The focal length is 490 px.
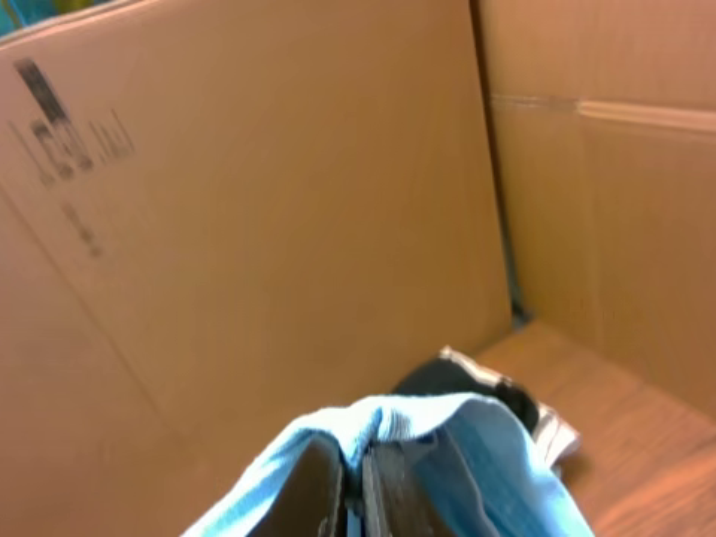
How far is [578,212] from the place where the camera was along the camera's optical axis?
0.74 meters

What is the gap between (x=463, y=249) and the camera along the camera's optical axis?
863 millimetres

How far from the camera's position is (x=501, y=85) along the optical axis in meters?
0.76

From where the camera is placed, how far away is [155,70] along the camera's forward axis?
0.56 meters

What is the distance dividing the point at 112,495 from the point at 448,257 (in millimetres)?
667

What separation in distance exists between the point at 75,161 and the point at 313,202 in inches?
12.08

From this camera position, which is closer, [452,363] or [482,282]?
[452,363]

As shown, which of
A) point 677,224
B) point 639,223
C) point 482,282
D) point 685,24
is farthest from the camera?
point 482,282

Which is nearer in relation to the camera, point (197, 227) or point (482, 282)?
point (197, 227)

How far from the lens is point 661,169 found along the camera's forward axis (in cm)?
58.1

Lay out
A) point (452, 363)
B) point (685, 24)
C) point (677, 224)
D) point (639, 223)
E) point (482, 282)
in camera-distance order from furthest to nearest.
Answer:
point (482, 282), point (452, 363), point (639, 223), point (677, 224), point (685, 24)

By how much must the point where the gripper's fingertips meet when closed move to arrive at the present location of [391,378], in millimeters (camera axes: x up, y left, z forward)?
(-169, -64, 806)

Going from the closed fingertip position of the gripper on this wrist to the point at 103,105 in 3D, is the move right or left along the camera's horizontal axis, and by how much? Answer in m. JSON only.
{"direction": "left", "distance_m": 0.293}

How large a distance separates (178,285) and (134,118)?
22.6 cm

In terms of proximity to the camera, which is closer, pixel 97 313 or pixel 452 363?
pixel 97 313

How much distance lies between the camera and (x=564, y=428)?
26.62 inches

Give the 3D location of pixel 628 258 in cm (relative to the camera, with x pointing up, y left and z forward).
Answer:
(1.4, -38.8, 69.3)

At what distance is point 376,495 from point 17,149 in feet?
2.06

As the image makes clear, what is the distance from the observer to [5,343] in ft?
1.97

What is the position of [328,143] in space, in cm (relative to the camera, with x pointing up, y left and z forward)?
(17.6, 4.1, 68.5)

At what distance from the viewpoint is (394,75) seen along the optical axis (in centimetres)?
68.9

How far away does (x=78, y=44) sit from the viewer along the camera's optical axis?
52.0 cm

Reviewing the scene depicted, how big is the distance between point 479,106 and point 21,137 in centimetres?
62.7

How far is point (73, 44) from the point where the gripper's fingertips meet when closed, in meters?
0.59

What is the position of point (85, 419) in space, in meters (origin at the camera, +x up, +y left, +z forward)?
(-0.216, 0.389, 0.682)

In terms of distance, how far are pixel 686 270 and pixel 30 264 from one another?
0.82 metres

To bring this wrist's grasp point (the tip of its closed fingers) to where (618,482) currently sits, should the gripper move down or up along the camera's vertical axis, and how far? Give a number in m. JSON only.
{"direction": "down", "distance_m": 0.261}
